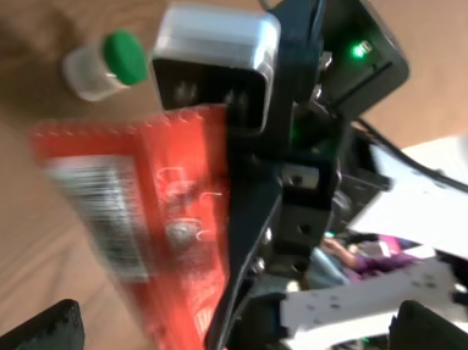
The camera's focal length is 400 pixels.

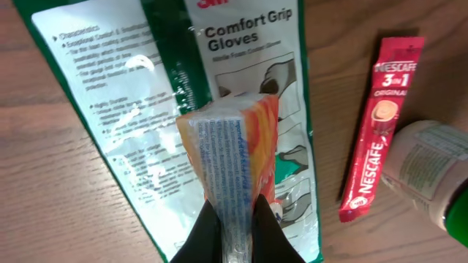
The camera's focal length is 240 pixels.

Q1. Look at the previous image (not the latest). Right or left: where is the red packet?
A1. Left.

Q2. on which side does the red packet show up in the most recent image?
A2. Right.

